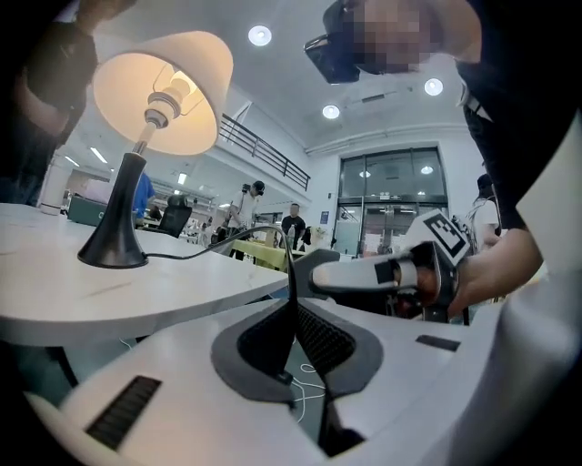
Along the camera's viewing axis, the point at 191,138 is 0.6 feet out.
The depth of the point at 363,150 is 13.2 feet.
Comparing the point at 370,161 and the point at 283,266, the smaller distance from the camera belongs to the point at 283,266.
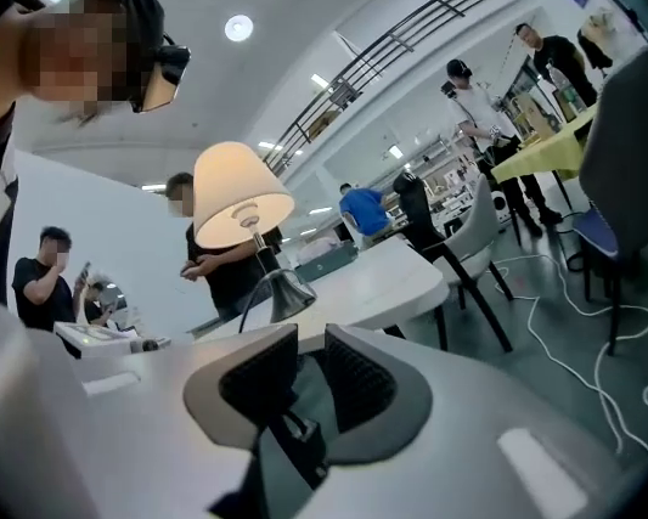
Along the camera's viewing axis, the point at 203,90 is 9.3 feet out.
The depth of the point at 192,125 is 11.9 feet.
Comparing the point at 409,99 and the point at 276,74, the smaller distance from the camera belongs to the point at 409,99.
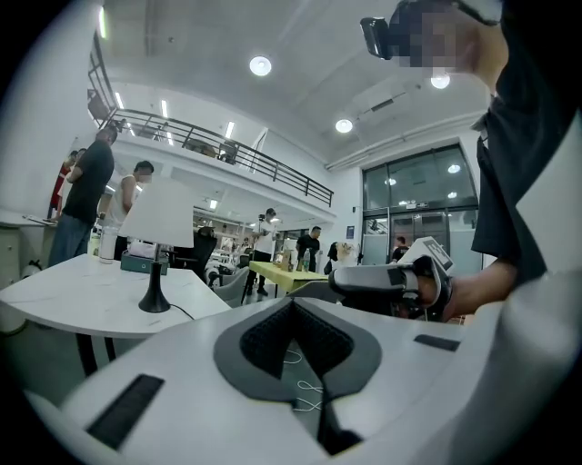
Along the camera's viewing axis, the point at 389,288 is 0.4 feet out.
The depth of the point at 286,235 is 24.8 feet.
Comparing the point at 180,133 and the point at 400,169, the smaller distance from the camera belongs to the point at 180,133.
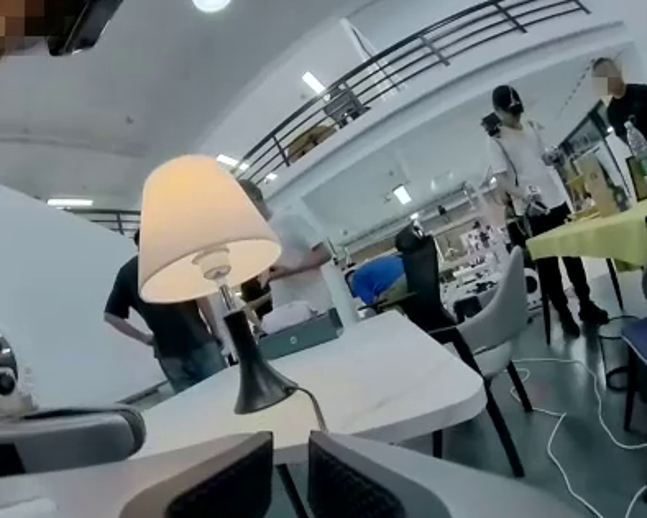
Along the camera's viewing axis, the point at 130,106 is 12.3 feet out.
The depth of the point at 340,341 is 1.9 feet.
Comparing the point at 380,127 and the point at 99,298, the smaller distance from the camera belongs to the point at 99,298.
